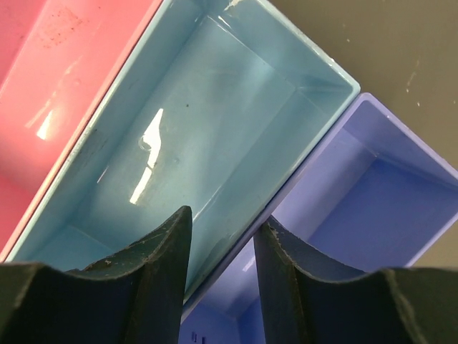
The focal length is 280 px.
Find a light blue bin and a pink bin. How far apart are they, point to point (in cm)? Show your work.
Light blue bin: at (223, 97), depth ≈ 16.6 cm
Pink bin: at (66, 48), depth ≈ 15.7 cm
Gap in the image plane ≈ 9.3 cm
Depth gap = 16.6 - 15.7 = 0.9 cm
Total distance = √(gap in the image plane² + depth gap²) = √(9.3² + 0.9²) = 9.3 cm
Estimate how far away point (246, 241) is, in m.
0.116
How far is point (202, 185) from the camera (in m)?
0.179
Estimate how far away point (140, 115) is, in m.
0.161
